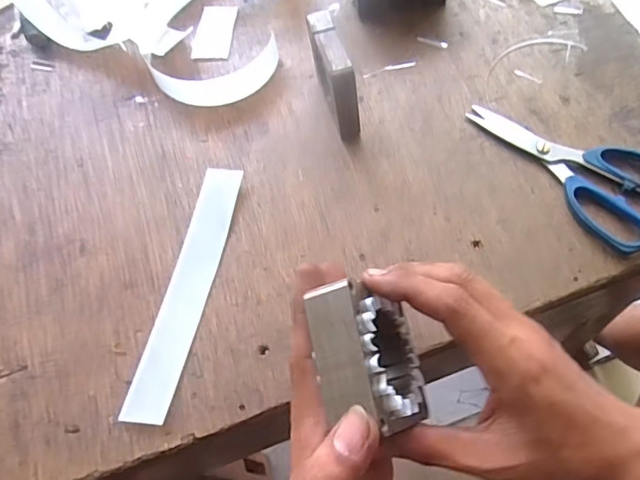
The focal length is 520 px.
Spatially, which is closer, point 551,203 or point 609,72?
point 551,203

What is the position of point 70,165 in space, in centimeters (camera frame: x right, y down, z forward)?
(-20.4, -6.2, 46.7)

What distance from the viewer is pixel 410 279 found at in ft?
0.826

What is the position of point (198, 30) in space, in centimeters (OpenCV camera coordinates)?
(-11.3, -20.2, 52.0)

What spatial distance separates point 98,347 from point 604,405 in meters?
0.331

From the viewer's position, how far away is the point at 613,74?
43.9cm

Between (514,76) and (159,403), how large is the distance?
393mm

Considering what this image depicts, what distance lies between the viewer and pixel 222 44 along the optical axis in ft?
1.676

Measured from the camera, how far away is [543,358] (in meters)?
0.244

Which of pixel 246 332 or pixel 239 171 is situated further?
pixel 239 171

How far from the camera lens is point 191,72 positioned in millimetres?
500

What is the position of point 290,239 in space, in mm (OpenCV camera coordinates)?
(-20, 0, 410)

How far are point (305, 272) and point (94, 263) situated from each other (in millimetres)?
224

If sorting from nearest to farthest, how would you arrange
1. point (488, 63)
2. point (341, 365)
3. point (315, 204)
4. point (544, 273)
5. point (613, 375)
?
point (341, 365)
point (544, 273)
point (315, 204)
point (488, 63)
point (613, 375)

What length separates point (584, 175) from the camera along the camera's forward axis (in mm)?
391

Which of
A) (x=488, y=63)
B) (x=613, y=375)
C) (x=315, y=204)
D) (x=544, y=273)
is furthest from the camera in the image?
(x=613, y=375)

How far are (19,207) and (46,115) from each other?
9.4 centimetres

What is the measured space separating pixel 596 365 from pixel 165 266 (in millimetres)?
701

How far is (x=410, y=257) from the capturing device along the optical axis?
1.279ft

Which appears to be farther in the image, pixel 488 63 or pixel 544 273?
pixel 488 63

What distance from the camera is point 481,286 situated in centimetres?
26.2

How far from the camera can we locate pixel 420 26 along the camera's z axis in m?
0.495
